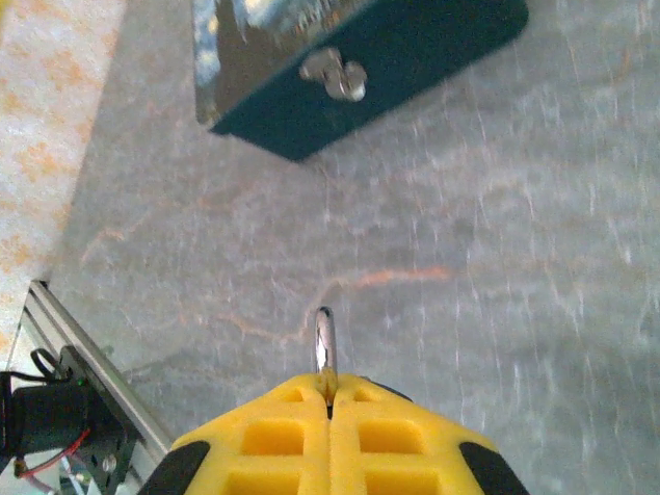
Measured from the camera, the closer of the point at column 546, row 367 and the tiny silvery-looped padlock at pixel column 324, row 345 is the tiny silvery-looped padlock at pixel column 324, row 345.
Between the point at column 389, row 365 and the point at column 211, row 339, the one more in the foreground is the point at column 389, row 365.
Of the point at column 173, row 160 and the point at column 212, row 396, the one with the larger depth is the point at column 173, row 160.
The point at column 107, row 292 is at a depth of 0.453 m.
The camera sees the point at column 520, row 285 at a depth of 0.181 m.
The tiny silvery-looped padlock at pixel column 324, row 345 lies at a distance from the point at column 520, row 285 of about 0.125 m.
